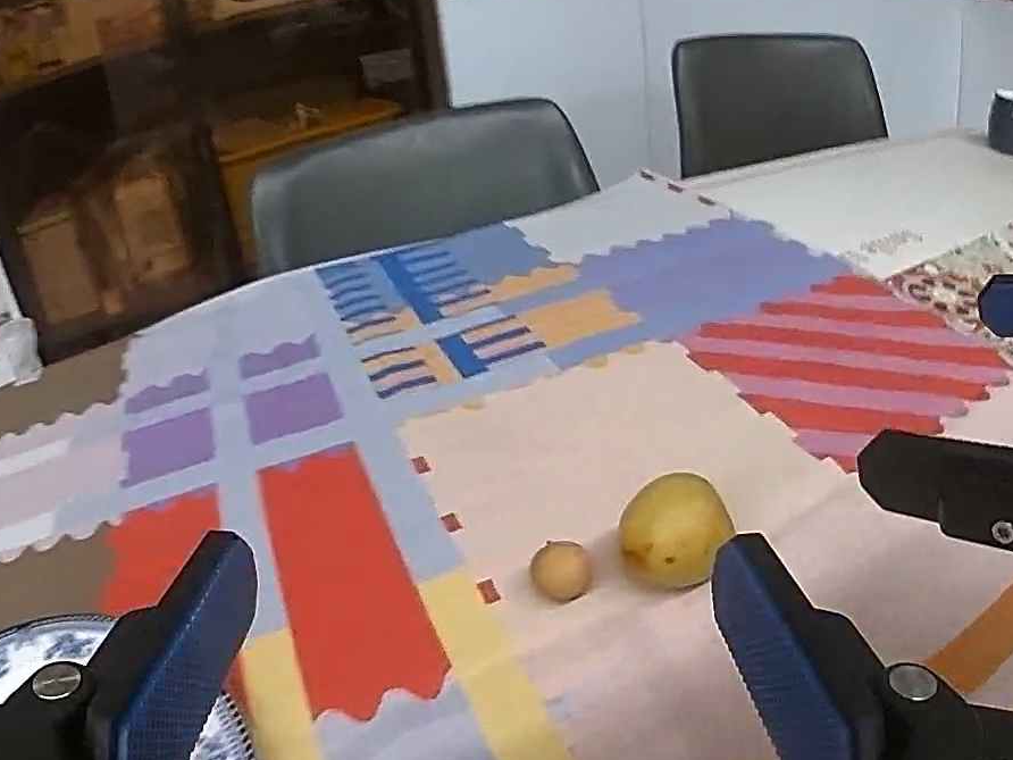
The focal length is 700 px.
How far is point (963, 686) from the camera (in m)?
0.21
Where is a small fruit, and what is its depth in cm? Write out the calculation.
Position in the image: (671, 529)
Edges: (644, 581), (704, 478)
Apparent span = sqrt((704 - 644)^2 + (581 - 478)^2) = 119 px
Actual span ≈ 4.9 cm
Distance = focal length * actual span / apparent span = 700 * 4.9 / 119 = 28.8 cm
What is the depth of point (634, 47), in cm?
118.3
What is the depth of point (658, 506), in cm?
27.2
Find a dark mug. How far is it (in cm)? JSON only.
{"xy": [1012, 109], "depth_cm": 73.7}
